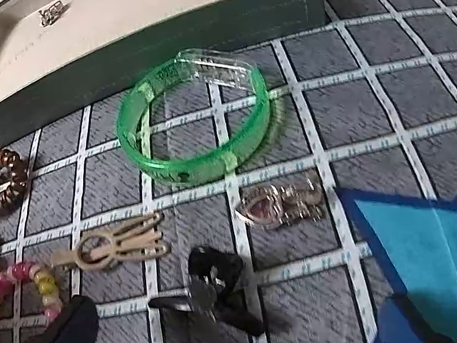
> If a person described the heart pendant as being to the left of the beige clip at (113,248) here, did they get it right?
no
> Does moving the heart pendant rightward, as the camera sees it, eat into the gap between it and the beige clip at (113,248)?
no
